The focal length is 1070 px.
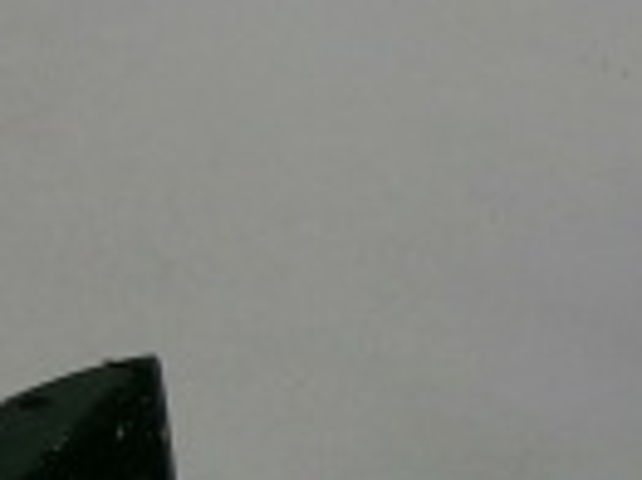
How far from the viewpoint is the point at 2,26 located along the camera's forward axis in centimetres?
26.7

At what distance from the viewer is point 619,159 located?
182mm

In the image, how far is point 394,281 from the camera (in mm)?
178

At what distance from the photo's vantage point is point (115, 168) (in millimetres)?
219

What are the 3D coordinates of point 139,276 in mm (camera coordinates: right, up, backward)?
(-30, -7, -196)

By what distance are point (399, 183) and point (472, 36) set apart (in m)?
0.042

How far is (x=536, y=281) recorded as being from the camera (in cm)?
16.9

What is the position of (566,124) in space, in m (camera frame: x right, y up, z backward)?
(0.045, 0.021, -0.192)

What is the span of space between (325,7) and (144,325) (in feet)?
0.286

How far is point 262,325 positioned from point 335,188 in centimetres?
3.2

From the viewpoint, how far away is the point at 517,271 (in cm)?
17.1

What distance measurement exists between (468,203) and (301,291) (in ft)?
0.106

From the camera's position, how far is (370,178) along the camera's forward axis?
0.645 ft

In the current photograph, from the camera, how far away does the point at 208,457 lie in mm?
164

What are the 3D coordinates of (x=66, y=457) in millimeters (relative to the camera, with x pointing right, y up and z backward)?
(-17, -15, -79)

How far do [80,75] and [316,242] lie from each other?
0.266ft

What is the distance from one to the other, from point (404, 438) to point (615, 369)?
3.3cm

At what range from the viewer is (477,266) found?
175 mm
